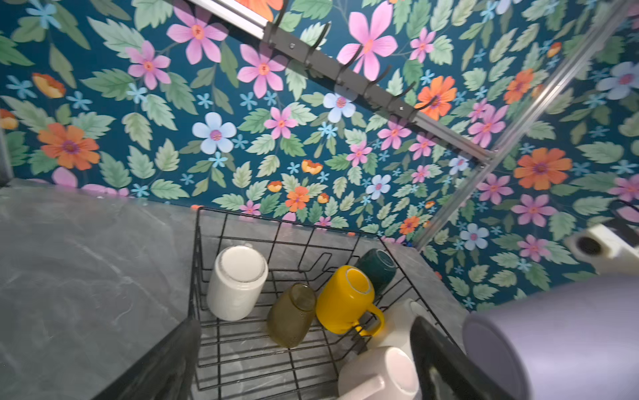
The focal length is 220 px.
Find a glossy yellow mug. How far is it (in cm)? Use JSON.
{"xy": [347, 297], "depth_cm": 37.8}
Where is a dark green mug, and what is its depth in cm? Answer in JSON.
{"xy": [376, 264], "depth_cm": 46.0}
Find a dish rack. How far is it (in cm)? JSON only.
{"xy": [247, 368], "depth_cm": 33.5}
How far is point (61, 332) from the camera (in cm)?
27.9
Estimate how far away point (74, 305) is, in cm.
30.5
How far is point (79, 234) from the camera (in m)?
0.382
